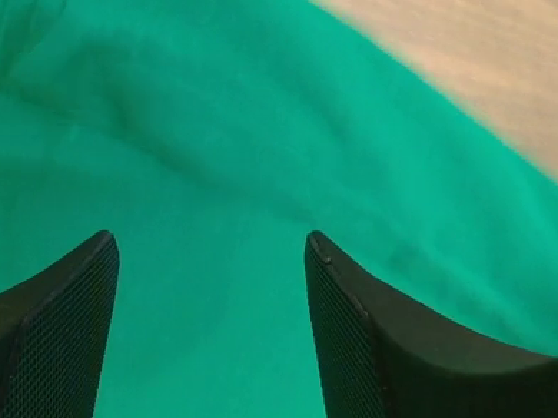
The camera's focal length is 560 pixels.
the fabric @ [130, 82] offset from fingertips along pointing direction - 3.1in.
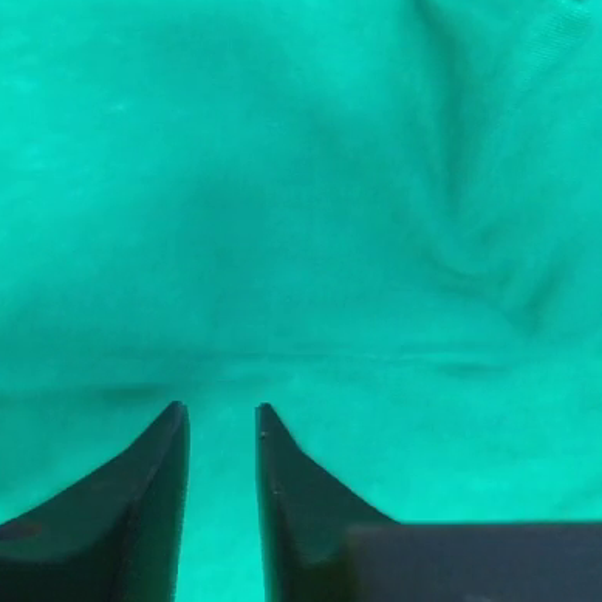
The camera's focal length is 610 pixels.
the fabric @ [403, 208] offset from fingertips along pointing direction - 2.5in.
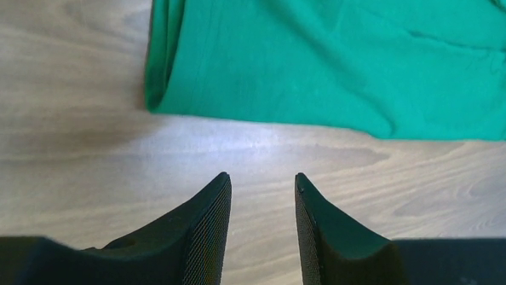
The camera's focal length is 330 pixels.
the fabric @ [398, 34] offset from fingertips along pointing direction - 5.1in.
